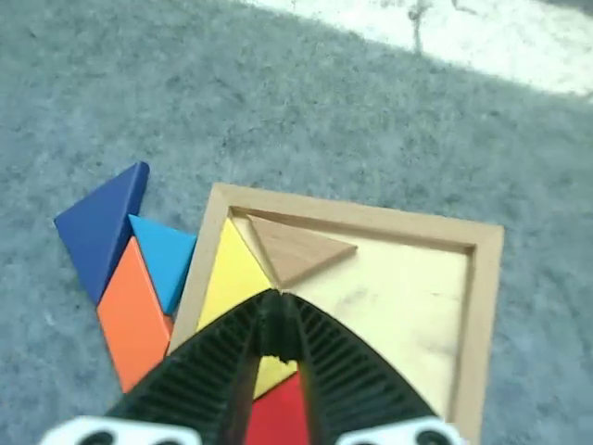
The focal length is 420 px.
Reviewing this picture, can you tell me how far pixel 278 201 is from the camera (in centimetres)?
17.7

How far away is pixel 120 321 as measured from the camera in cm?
17.2

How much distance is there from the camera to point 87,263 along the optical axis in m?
0.181

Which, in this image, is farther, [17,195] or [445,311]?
[17,195]

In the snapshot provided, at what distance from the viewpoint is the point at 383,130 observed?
190mm

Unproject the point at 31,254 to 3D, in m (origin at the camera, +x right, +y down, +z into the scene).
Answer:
(-0.128, 0.015, 0.194)

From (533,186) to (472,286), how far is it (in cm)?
5.2

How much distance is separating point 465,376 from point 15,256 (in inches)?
7.98

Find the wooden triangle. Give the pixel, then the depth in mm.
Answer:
[298, 248], 171 mm

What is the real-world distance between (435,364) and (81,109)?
204 millimetres

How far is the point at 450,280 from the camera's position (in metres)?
0.167

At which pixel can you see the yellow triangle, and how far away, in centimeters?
(229, 276), 17.1 centimeters

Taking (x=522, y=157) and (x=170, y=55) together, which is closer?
(x=522, y=157)

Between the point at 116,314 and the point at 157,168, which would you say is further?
the point at 157,168

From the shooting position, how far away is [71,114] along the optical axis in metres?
0.211

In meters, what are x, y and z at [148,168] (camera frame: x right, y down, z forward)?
(-0.074, -0.026, 0.196)

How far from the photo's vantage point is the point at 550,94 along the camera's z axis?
0.185 meters

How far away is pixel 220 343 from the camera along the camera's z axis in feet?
0.330

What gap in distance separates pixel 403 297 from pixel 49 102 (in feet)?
0.655
